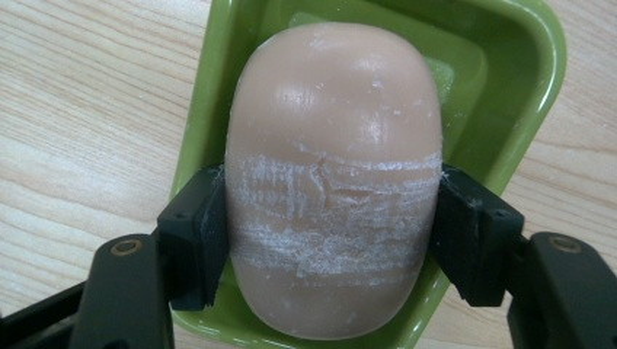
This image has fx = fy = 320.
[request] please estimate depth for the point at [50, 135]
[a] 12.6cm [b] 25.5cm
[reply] [a]
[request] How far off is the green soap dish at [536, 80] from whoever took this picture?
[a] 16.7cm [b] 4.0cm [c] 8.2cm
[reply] [c]
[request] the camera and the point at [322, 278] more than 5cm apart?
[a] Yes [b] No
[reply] [a]
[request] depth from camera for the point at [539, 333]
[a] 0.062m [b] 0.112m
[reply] [a]
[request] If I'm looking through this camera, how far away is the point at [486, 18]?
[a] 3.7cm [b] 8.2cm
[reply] [b]
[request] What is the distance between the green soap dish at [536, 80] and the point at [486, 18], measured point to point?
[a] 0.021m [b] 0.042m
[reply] [a]
